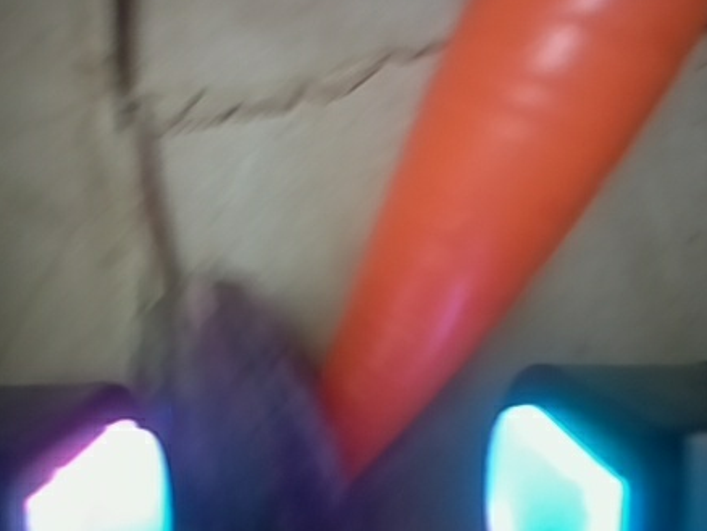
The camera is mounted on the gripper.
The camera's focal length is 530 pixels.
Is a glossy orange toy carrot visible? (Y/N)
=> Y
